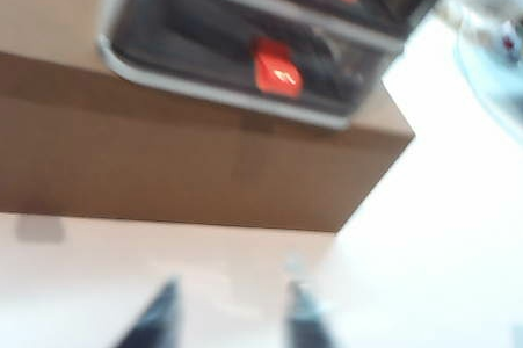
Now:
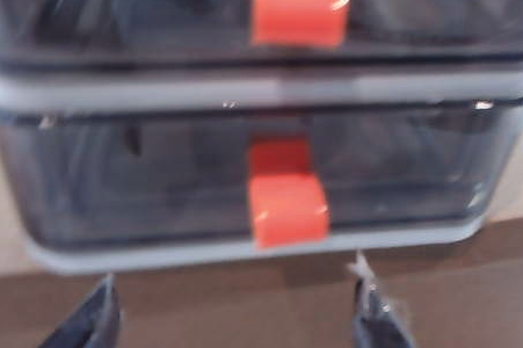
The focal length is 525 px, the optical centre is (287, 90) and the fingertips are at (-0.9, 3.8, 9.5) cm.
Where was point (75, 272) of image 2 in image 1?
[136, 81]
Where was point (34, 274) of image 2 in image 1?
[111, 75]
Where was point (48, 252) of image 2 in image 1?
[122, 63]
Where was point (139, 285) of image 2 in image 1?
[165, 102]
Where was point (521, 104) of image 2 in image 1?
[390, 59]
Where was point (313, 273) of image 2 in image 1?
[258, 125]
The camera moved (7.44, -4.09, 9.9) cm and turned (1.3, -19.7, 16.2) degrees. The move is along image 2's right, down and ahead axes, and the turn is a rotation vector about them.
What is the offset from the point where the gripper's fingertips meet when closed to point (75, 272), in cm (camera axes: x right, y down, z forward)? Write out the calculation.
In image 1: (136, 81)
Lens distortion: small
Corrected for the turn = (136, 81) rotated by (-1.3, 19.7, -16.2) degrees = (323, 109)
Disparity in x = 323 - 75 = 248 px
Pixels from centre = 323 - 287 = 36 px
Depth = (focal length · move right - pixels from centre · move ahead) / disparity = (525 · 7.44 - 36 · 9.9) / 248 = (3906 - 356.4) / 248 = 3549.6 / 248 = 14.3 cm
Right of the camera = (x - centre x) · depth / focal length = (75 - 287) · 14.3 / 525 = -5.8 cm
Down from the camera = (y - centre y) · depth / focal length = (272 - 90) · 14.3 / 525 = 5.0 cm
Offset = (right, down, depth) - fingertips = (-5.8, 5.0, 14.3) - (-0.9, 3.8, 9.5) = (-4.9, 1.2, 4.8) cm
Between the fingers? no
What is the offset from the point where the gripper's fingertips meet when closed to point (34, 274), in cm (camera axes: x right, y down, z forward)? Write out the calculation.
In image 1: (111, 75)
Lens distortion: small
Corrected for the turn = (111, 75) rotated by (-1.3, 19.7, -16.2) degrees = (300, 110)
Disparity in x = 300 - 34 = 266 px
Pixels from centre = 300 - 287 = 13 px
Depth = (focal length · move right - pixels from centre · move ahead) / disparity = (525 · 7.44 - 13 · 9.9) / 266 = (3906 - 128.7) / 266 = 3777.3 / 266 = 14.2 cm
Right of the camera = (x - centre x) · depth / focal length = (34 - 287) · 14.2 / 525 = -6.8 cm
Down from the camera = (y - centre y) · depth / focal length = (274 - 90) · 14.2 / 525 = 5.0 cm
Offset = (right, down, depth) - fingertips = (-6.8, 5.0, 14.2) - (-0.9, 3.8, 9.5) = (-5.9, 1.2, 4.7) cm
Between the fingers? no
